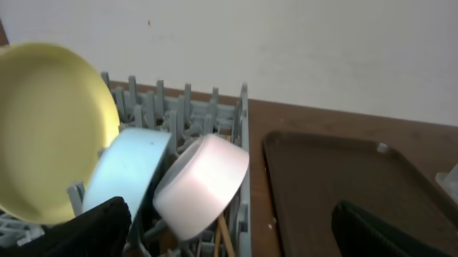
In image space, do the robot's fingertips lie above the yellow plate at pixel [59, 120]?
No
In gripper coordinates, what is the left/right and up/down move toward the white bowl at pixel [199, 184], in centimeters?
Left by 2.7 cm / down by 6.4 cm
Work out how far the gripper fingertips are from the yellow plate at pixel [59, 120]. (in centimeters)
About 25.4 cm
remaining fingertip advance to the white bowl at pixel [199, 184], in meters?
About 0.094 m
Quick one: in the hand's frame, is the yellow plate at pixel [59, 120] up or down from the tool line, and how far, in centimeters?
Down by 3.3 cm
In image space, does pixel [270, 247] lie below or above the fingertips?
Below
